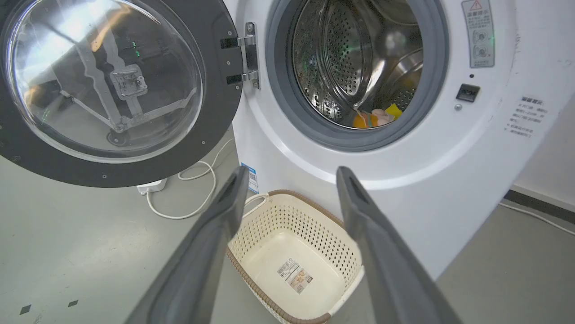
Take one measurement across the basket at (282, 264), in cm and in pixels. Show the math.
Actual size ≈ 24.9 cm
Edge pixels: (254, 293), (332, 215)
Apparent size = sqrt((332 - 254)^2 + (293 - 215)^2) = 110 px
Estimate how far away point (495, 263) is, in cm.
58.1
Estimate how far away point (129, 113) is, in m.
0.369
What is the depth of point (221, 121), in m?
0.523
